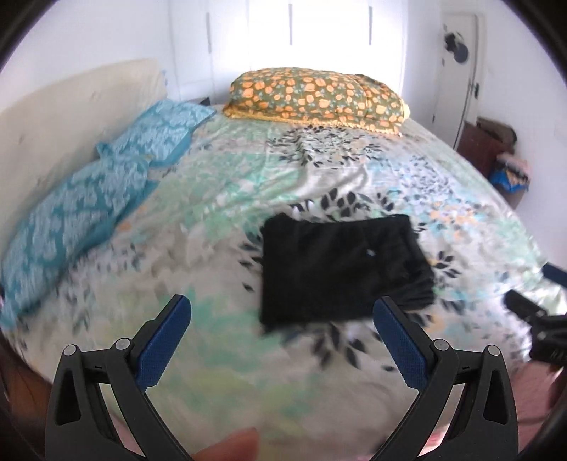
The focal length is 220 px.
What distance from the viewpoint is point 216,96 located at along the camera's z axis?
180.2 cm

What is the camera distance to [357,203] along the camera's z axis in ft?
1.78

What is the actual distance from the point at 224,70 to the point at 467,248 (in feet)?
7.37

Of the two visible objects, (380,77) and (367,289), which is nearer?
(367,289)

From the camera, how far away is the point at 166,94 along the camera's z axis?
3.830 feet

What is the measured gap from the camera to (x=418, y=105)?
2.15 meters

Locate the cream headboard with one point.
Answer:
[53, 117]

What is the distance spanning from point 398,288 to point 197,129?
114.1 cm

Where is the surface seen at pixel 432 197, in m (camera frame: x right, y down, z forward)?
(0.478, -0.117, 0.558)

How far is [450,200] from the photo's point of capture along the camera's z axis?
54.9 cm

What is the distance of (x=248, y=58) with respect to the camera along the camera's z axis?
1538 mm

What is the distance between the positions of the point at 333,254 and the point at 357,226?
3.44 inches

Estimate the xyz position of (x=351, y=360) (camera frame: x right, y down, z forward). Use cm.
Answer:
(10.6, 18.7, 27.6)

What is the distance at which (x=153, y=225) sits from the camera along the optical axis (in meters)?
0.50

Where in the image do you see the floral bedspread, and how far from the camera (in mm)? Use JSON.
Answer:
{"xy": [220, 199], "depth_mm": 564}

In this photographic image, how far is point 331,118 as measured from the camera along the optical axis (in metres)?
0.95

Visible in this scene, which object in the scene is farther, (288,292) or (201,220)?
(201,220)

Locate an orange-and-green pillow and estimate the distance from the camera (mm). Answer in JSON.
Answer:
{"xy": [319, 99], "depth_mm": 865}

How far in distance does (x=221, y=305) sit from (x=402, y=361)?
1.079ft

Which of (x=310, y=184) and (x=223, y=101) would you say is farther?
(x=223, y=101)
